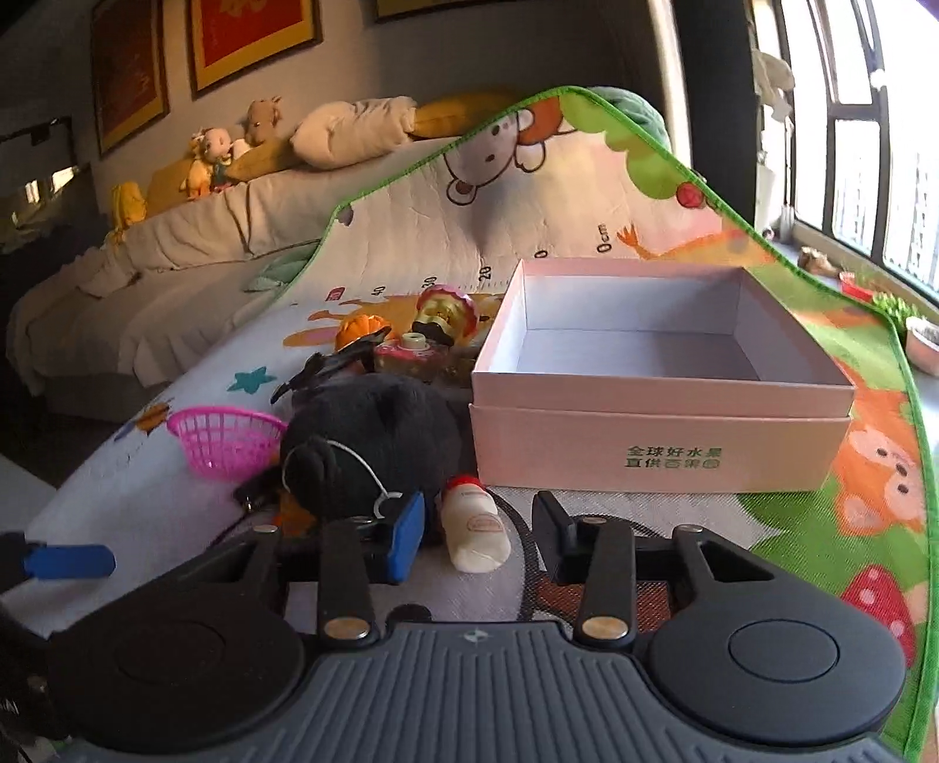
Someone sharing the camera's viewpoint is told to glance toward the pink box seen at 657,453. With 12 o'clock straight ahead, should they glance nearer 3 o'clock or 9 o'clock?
3 o'clock.
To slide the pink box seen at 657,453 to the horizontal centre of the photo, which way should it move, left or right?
Left.
